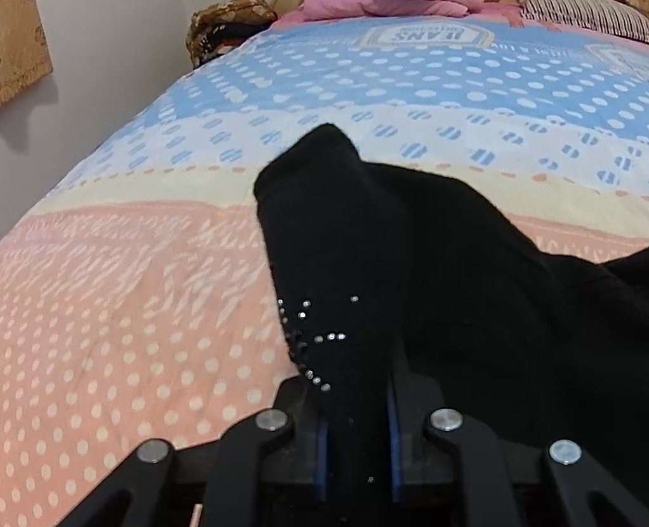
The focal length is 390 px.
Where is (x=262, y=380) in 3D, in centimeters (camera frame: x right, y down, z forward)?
(-3.4, 6.3, 20.4)

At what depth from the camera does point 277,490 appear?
6.5 cm

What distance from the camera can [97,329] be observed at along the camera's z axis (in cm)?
24.0

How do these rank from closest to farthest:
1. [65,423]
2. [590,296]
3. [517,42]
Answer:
1. [590,296]
2. [65,423]
3. [517,42]

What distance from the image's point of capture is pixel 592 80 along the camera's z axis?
48.4 centimetres

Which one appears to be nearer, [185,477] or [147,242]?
[185,477]

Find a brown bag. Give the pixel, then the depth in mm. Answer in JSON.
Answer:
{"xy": [230, 21], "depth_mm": 1101}

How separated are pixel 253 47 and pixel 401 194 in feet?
2.622

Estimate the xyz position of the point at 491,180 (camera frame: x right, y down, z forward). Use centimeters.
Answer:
(14.1, -7.0, 30.5)

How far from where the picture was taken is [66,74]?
3.348 ft

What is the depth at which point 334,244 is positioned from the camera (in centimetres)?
13.9

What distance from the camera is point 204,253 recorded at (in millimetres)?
284

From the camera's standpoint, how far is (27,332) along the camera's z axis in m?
0.243

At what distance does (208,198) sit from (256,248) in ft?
0.305

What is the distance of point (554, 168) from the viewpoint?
0.311 m

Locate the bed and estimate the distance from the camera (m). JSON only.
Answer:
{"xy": [117, 320], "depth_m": 0.244}

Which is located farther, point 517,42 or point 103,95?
point 103,95

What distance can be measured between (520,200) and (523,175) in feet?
0.135

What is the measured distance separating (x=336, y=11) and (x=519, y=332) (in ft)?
3.455
